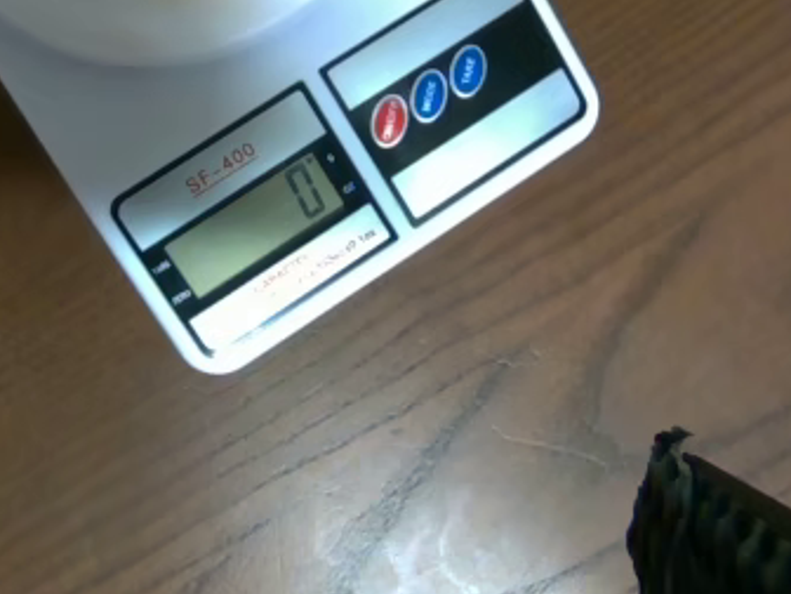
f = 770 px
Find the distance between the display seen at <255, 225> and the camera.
0.225 meters
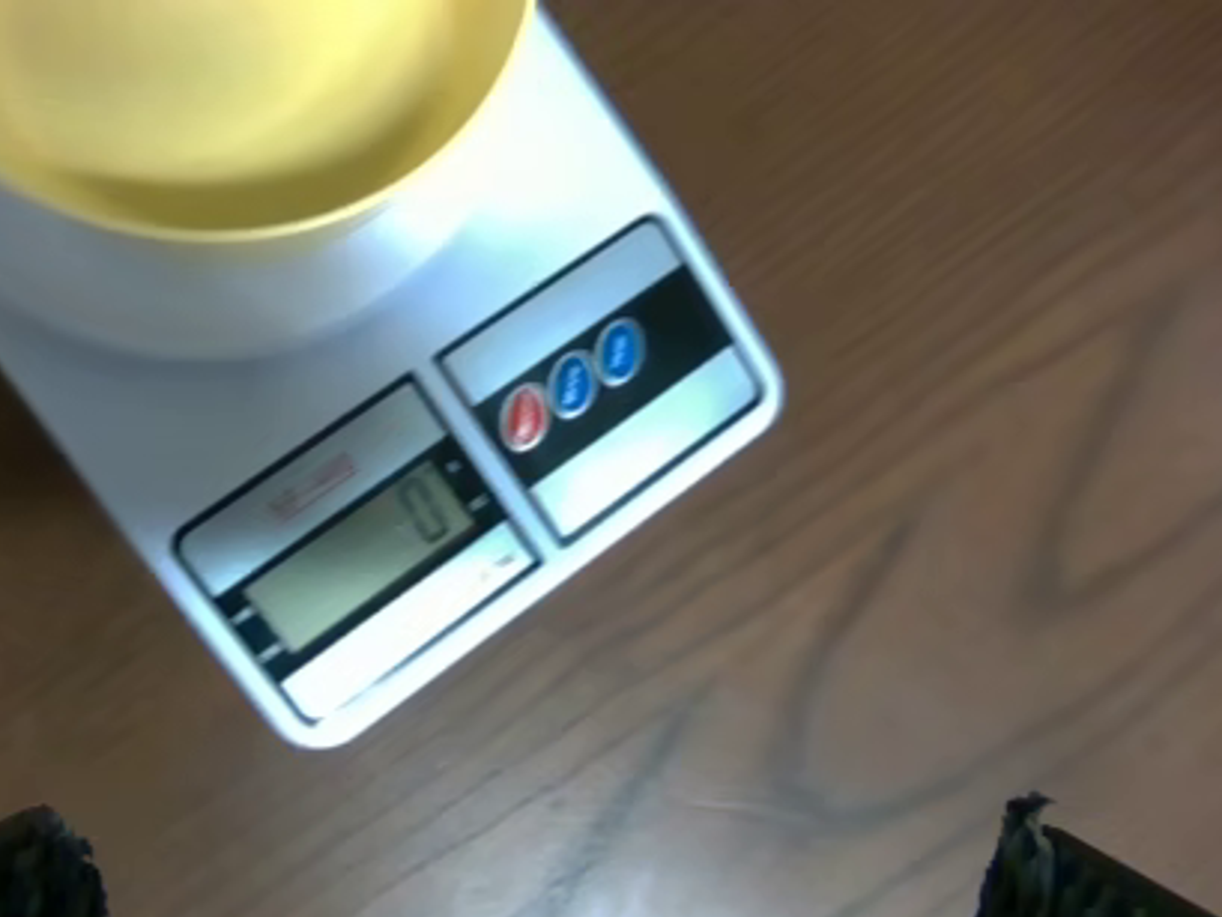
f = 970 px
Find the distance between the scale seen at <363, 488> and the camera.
0.224 meters
